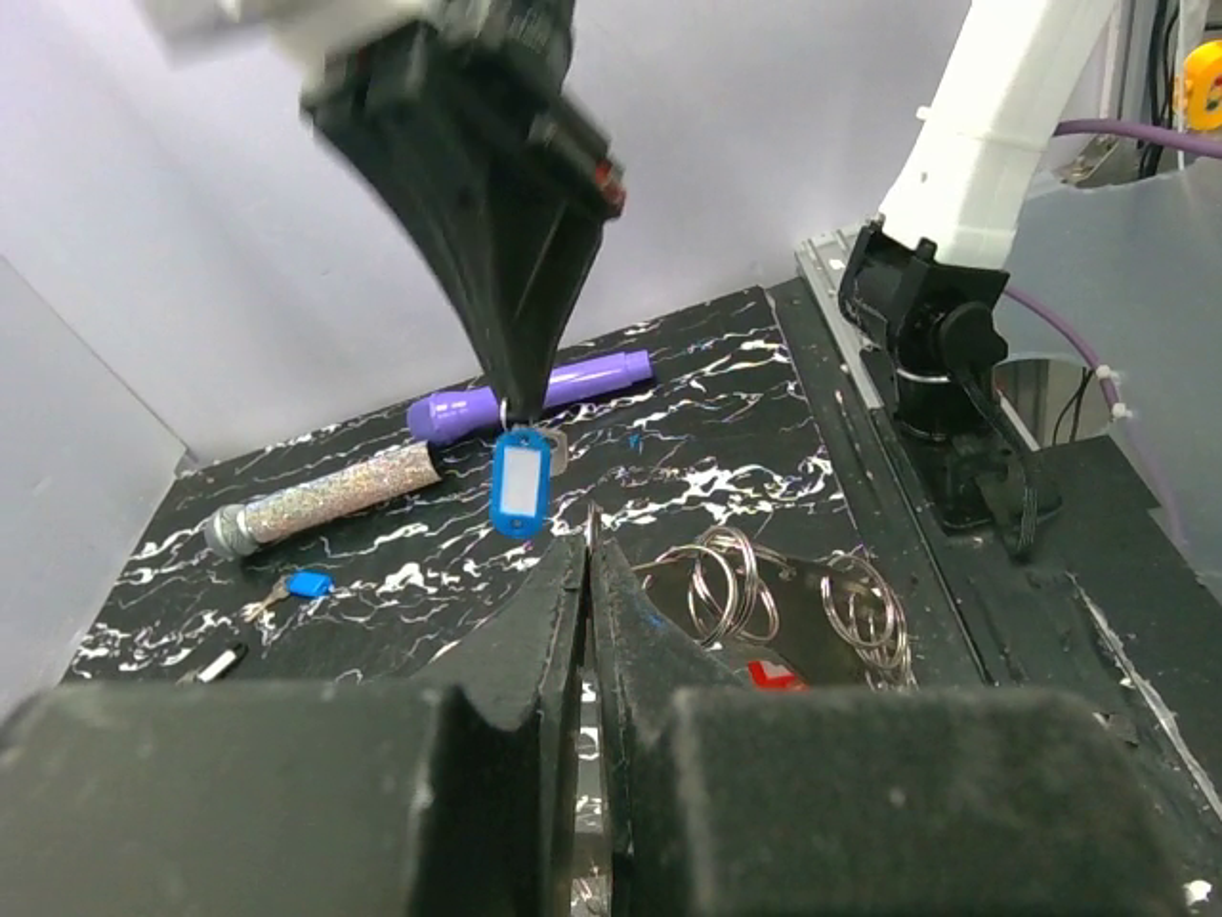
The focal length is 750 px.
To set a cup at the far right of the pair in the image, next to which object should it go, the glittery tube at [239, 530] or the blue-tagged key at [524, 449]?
the blue-tagged key

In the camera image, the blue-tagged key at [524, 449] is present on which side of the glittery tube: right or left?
right

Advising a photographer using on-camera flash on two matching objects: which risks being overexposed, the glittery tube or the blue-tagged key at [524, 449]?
the blue-tagged key

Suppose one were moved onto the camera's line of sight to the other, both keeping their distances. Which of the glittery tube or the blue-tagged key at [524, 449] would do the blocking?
the blue-tagged key

